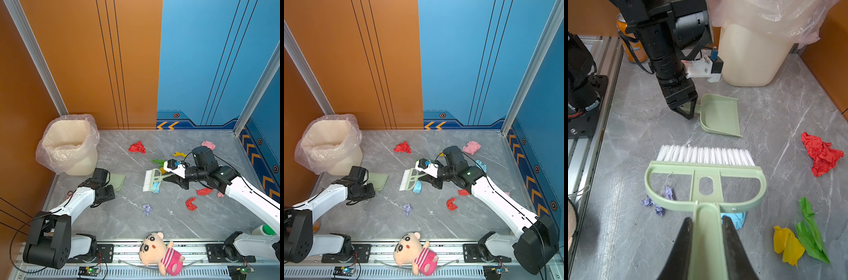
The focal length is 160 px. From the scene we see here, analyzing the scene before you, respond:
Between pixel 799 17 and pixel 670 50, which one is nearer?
pixel 670 50

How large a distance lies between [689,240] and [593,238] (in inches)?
11.52

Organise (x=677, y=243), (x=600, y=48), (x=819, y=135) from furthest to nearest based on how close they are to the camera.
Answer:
(x=600, y=48)
(x=819, y=135)
(x=677, y=243)

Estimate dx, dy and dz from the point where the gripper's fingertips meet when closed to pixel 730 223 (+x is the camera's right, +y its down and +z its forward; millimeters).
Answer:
(13, -6, -11)

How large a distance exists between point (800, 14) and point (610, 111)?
1.595ft

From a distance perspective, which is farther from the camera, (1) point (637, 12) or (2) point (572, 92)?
(2) point (572, 92)

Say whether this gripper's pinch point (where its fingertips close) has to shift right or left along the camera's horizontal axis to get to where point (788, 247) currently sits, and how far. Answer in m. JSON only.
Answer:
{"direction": "right", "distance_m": 0.147}

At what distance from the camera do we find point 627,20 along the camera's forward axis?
0.220 meters

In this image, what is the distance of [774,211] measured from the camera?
1.093 ft

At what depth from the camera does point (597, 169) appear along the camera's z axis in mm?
328

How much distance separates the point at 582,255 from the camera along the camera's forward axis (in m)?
0.258

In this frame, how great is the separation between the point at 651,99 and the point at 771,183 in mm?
375

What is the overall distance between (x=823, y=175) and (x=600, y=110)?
0.584 metres

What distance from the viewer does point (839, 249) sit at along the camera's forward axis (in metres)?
0.313

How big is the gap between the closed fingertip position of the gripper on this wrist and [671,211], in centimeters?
23.7

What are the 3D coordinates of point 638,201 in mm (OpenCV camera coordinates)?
(-136, 111, 309)

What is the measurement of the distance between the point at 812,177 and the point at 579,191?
1.661ft

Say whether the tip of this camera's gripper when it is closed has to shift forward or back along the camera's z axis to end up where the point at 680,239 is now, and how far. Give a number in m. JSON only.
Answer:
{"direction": "back", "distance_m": 0.021}

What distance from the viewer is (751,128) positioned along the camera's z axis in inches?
17.20

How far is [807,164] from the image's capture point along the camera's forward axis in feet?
1.318

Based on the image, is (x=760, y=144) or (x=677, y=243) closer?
(x=677, y=243)

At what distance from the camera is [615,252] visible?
0.266m

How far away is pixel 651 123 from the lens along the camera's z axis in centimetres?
40.3

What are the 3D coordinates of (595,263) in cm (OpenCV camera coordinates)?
(-18.0, 18.4, 25.6)

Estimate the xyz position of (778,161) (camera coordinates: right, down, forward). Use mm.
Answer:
(176, 50, 395)

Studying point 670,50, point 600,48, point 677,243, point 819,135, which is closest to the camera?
point 677,243

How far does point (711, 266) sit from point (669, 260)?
18mm
